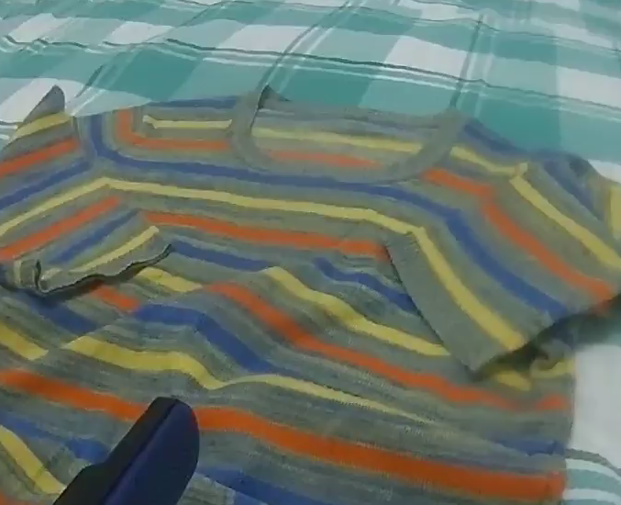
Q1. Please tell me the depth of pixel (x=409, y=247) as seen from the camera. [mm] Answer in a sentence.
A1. The depth is 327 millimeters.

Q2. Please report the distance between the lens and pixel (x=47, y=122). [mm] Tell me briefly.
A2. 410 millimeters, roughly.

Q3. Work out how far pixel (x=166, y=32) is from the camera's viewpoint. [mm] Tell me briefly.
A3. Approximately 605 millimeters.

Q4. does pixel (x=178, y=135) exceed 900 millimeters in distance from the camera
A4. Nope.

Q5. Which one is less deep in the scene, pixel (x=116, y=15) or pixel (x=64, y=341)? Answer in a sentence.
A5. The nearer one is pixel (x=64, y=341).

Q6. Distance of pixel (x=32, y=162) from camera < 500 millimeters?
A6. Yep.

